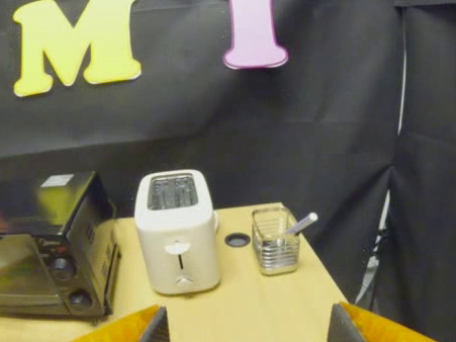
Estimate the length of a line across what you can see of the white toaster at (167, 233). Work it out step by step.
Actual span ≈ 12.5 cm
Edges: (139, 239), (218, 224)
Span in the image = √((218 − 139)² + (239 − 224)²) = 80 px
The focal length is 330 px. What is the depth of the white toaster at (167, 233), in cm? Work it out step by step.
Distance from the camera = focal length × actual span / span in the image = 330 × 12.5 / 80 = 51.6 cm
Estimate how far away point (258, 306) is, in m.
0.497
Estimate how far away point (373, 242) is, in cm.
103.0
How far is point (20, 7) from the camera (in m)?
0.580
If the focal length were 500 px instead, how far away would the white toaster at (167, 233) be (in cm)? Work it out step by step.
Distance from the camera = focal length × actual span / span in the image = 500 × 12.5 / 80 = 78.1 cm
